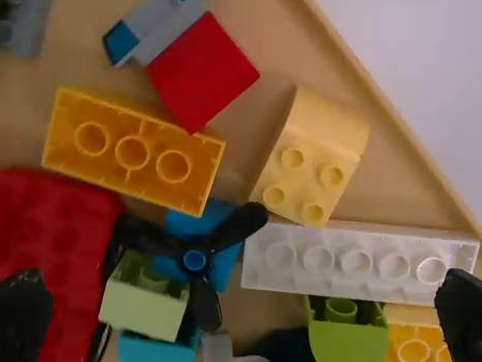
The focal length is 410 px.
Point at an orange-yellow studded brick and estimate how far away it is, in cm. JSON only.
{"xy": [131, 151], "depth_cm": 15.5}
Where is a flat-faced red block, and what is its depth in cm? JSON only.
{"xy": [202, 72], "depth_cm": 14.4}
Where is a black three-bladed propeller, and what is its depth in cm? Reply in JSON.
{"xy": [196, 260], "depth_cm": 16.3}
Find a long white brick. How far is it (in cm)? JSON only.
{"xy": [362, 258], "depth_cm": 17.1}
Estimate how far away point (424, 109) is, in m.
0.171
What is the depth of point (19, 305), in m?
0.082
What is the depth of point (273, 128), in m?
0.172
